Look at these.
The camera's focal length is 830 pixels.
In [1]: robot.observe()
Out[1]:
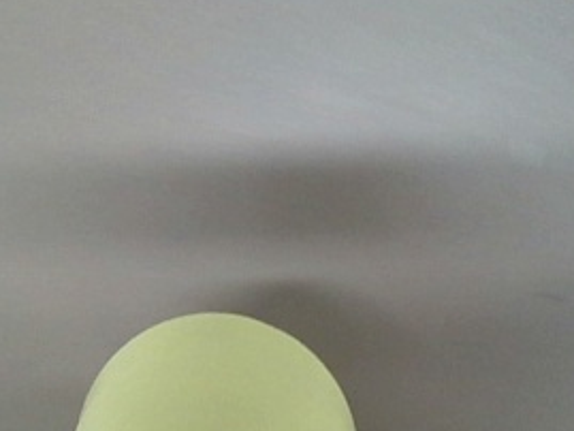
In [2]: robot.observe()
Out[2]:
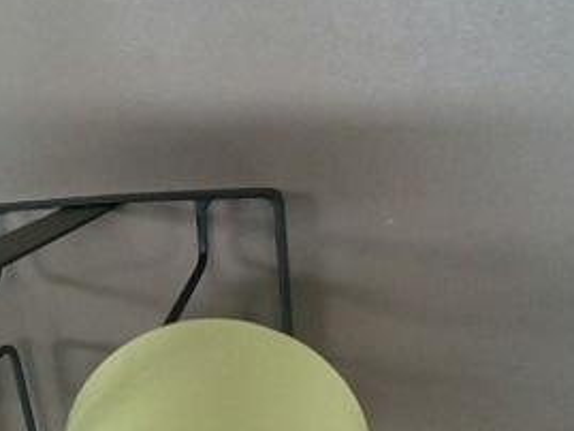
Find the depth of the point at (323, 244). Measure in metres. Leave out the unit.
0.283
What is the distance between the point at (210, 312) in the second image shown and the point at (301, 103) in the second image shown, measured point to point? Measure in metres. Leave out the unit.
0.080
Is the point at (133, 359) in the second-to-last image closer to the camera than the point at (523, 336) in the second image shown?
Yep.
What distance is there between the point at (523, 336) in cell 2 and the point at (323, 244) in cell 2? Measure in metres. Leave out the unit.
0.075
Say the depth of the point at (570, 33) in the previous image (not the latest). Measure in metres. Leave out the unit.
0.281
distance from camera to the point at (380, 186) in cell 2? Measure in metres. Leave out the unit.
0.277
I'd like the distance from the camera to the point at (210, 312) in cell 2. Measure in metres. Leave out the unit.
0.291
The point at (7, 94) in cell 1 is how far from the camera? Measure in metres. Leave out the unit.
0.297
